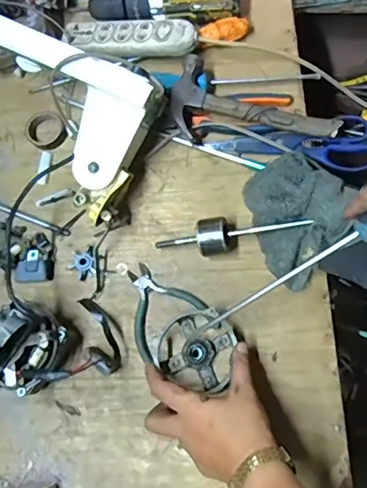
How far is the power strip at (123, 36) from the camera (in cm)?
63.6
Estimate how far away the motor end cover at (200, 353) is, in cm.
54.3
